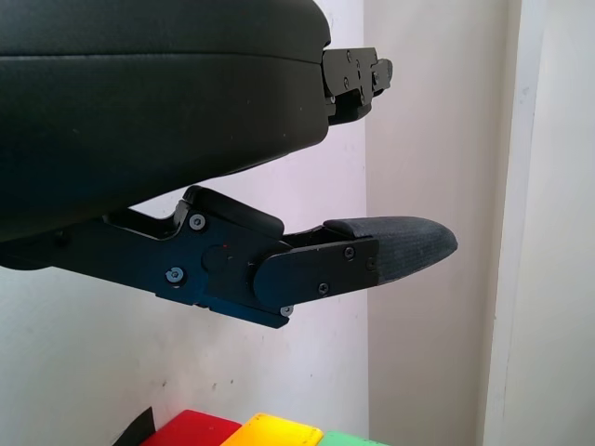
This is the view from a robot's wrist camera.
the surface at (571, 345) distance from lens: 599 millimetres.
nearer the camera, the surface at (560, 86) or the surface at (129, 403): The surface at (129, 403).
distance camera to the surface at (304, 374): 397 millimetres.
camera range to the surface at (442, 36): 496 millimetres.
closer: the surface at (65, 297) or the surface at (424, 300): The surface at (65, 297).
